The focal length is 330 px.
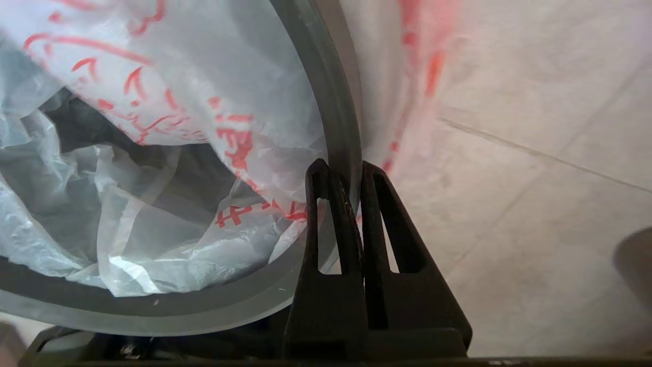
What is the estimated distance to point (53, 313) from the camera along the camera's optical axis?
0.603 feet

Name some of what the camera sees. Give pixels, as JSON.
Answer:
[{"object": "hoop", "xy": [326, 92]}]

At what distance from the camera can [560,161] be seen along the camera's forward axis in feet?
1.443

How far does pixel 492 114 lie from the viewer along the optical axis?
15.87 inches

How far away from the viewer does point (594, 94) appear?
1.238 ft

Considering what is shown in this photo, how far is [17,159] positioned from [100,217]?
0.054 m

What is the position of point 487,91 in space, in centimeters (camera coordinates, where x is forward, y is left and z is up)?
(38.6, -19.1, 10.9)

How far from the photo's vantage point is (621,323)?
2.203 ft

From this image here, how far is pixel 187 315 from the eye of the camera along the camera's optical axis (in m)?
0.182

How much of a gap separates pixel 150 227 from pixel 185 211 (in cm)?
2.1

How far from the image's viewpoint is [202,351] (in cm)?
40.5

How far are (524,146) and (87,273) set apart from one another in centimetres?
47.8

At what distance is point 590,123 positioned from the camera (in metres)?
0.401

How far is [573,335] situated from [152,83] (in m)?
0.921

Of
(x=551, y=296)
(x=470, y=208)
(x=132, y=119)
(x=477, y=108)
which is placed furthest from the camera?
(x=551, y=296)

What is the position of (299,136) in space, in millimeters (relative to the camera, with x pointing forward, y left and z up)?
(130, 11, 19)

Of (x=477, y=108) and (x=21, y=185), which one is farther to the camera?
(x=477, y=108)

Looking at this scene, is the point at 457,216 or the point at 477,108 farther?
the point at 457,216
